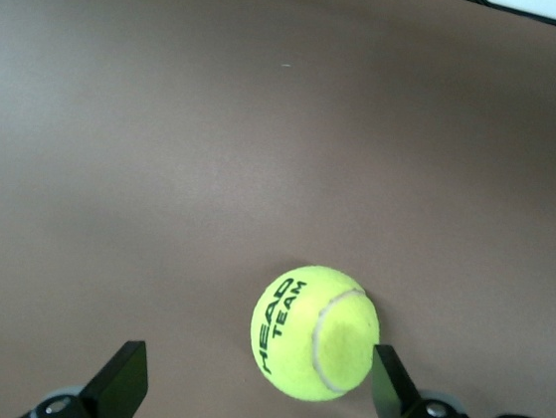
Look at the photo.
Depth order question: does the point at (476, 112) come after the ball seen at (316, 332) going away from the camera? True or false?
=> True
